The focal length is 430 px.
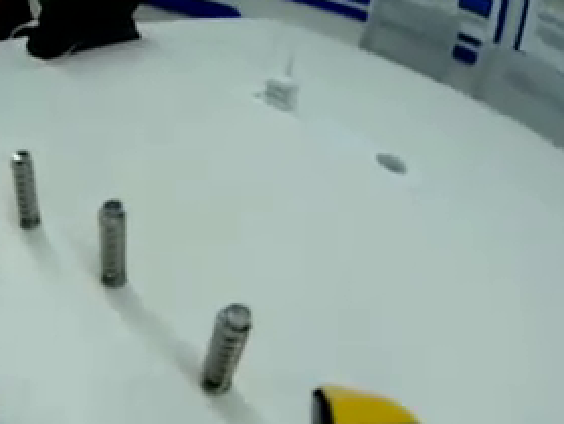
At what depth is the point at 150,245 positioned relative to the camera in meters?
0.281

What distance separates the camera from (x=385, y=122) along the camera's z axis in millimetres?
599

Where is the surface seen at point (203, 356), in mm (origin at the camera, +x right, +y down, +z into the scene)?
(-39, 78, 219)

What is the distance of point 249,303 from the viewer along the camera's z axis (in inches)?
10.23

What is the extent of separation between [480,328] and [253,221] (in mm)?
197

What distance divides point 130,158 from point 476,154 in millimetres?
489

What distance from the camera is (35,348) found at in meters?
0.189

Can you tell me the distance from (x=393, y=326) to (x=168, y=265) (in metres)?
0.155

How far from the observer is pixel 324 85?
2.243ft

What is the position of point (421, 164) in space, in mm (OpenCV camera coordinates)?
(174, -54, 502)

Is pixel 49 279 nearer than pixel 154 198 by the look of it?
Yes

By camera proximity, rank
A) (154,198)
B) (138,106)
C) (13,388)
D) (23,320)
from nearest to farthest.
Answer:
1. (13,388)
2. (23,320)
3. (154,198)
4. (138,106)

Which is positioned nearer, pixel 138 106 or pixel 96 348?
pixel 96 348

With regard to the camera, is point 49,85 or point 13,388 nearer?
point 13,388

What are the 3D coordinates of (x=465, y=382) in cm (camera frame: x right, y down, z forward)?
(12.7, 10.7, 24.4)

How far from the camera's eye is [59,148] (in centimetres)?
35.7

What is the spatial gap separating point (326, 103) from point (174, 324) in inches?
17.82

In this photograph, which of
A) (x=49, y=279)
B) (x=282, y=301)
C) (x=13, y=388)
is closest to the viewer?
(x=13, y=388)

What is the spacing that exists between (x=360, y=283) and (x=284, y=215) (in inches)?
3.46

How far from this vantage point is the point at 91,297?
0.751 feet

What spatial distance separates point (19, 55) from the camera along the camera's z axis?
1.878ft

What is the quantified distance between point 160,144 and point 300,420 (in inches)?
11.70

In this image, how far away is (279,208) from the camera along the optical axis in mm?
355
